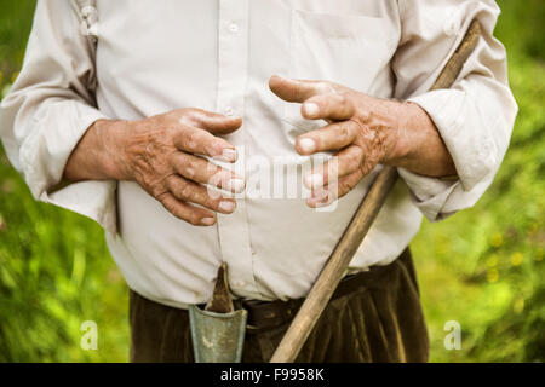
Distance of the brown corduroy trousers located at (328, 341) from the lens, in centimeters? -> 99.8 cm.
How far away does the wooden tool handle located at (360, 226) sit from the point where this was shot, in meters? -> Somewhere near 0.898 m.
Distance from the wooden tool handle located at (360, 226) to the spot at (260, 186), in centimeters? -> They're about 12.9 cm apart.
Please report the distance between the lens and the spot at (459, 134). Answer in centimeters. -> I'd say 87.8 cm.
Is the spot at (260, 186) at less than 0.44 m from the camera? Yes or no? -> no
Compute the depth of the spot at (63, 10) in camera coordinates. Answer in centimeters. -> It's about 93.3 cm away.
